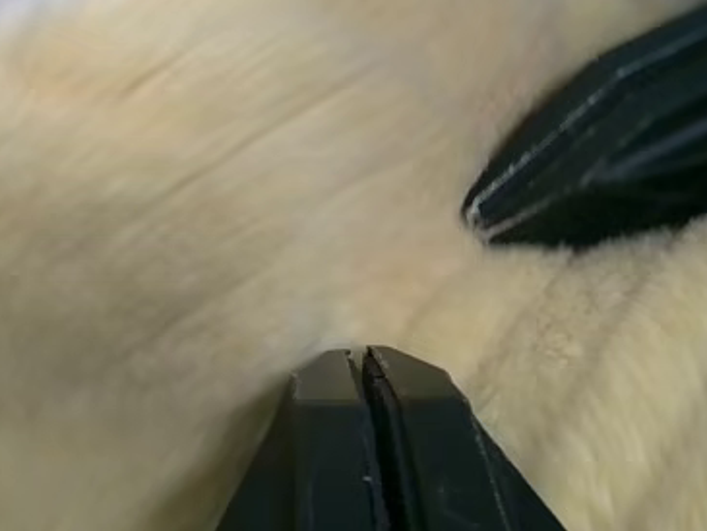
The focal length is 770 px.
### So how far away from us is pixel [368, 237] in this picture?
Around 11.0cm

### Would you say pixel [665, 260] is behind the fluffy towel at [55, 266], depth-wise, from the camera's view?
Yes

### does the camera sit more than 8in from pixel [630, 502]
No

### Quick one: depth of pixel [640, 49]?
Around 12.2cm

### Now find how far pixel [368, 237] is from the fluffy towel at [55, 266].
Around 4.4cm

